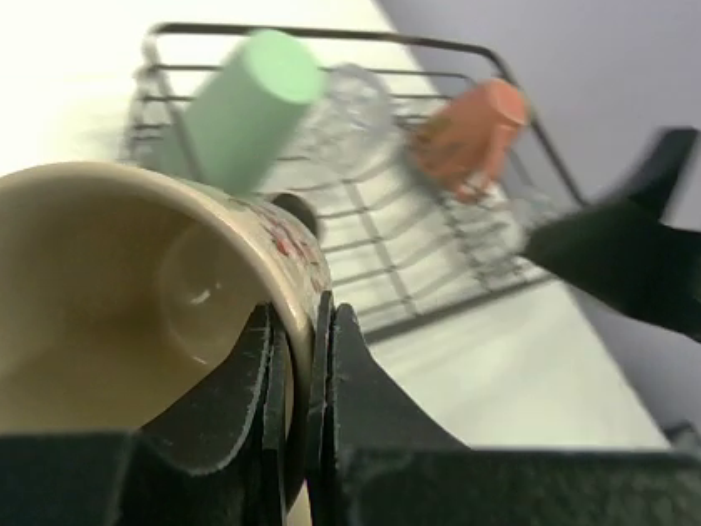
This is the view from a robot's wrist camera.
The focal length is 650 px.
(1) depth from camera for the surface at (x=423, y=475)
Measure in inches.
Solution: Maybe 1.4 inches.
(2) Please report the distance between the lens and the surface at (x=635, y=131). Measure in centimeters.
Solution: 71.0 centimeters.
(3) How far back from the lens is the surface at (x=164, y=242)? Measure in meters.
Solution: Around 0.205 meters.
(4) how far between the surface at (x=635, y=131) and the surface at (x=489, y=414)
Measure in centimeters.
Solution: ~35.5 centimeters
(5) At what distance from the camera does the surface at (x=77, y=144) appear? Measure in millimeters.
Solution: Its depth is about 481 millimeters.
